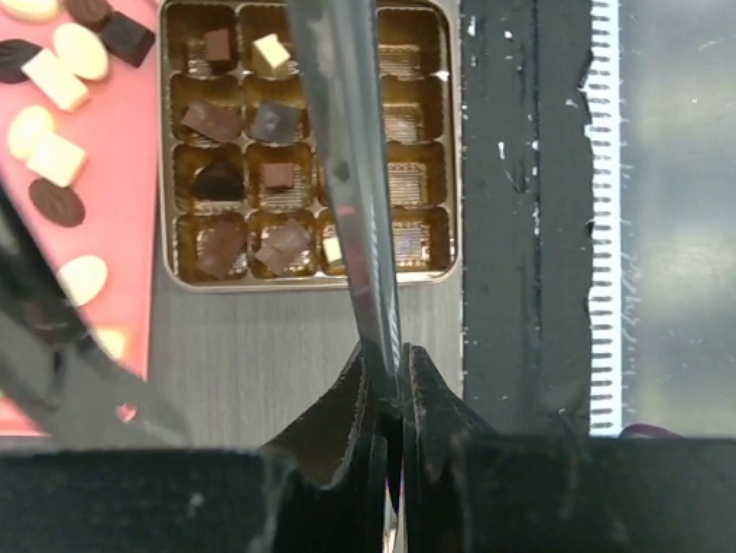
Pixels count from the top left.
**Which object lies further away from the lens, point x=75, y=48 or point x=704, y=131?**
Point x=704, y=131.

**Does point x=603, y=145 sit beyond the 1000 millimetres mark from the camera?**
No.

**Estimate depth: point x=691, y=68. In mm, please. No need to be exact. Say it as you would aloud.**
Four hundred forty-two millimetres.

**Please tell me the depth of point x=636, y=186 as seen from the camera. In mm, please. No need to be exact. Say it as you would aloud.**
Four hundred thirty-six millimetres.

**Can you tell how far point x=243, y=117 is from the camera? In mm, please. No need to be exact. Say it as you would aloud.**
Three hundred eighty-five millimetres.

